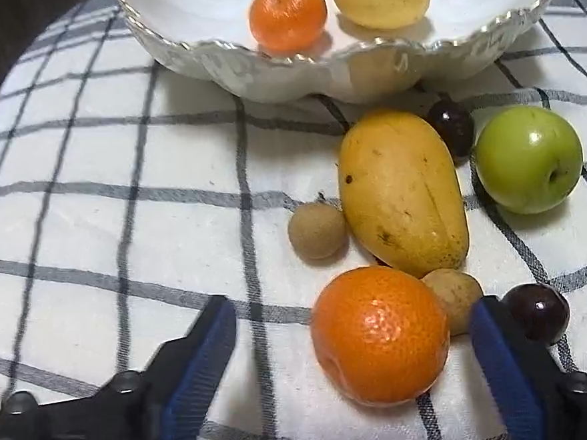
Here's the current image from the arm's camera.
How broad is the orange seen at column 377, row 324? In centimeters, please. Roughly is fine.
4 centimetres
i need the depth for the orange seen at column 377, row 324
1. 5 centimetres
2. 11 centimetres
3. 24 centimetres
2
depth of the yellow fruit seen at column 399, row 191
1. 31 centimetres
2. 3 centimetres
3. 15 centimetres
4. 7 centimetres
3
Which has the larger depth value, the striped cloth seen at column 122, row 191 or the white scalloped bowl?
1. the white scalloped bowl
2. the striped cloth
1
